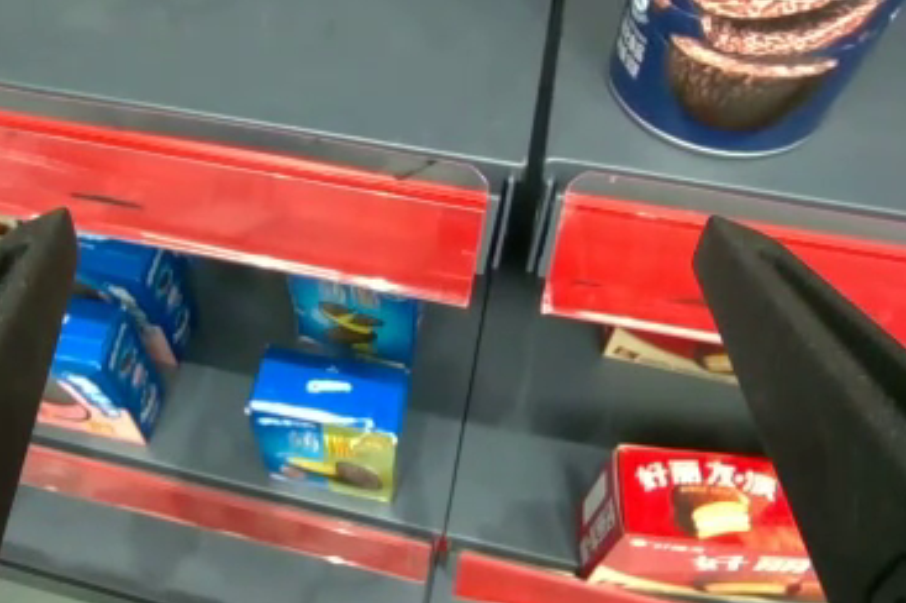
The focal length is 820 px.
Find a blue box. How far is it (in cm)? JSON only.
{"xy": [327, 413], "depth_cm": 50.8}
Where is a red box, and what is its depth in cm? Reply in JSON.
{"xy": [709, 517], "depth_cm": 48.1}
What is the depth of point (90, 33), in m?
0.292
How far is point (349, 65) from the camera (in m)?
0.282
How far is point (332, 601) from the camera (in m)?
1.042
